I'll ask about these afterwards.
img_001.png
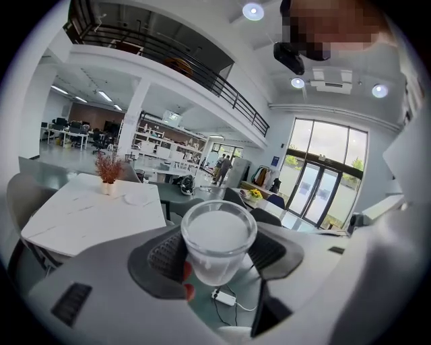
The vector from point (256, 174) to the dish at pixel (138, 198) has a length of 4.53 metres.
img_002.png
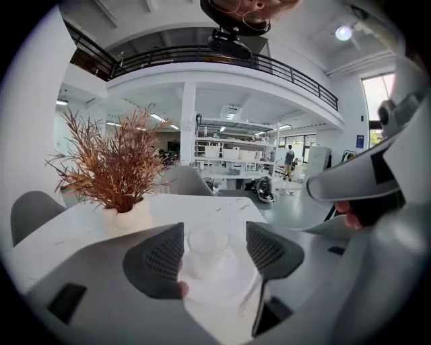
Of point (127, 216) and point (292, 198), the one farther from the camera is point (292, 198).
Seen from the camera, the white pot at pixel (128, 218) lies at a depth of 0.14 metres.
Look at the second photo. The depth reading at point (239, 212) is 0.32 metres.
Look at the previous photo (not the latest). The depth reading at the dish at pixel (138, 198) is 0.56 metres.
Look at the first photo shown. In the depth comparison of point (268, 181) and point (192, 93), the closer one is point (192, 93).
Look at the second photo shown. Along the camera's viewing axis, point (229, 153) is 2.17 metres out.
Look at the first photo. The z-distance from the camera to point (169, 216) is 0.91 metres.
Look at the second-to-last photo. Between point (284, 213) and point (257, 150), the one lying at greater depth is point (257, 150).
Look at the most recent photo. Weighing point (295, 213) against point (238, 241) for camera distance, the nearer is point (238, 241).
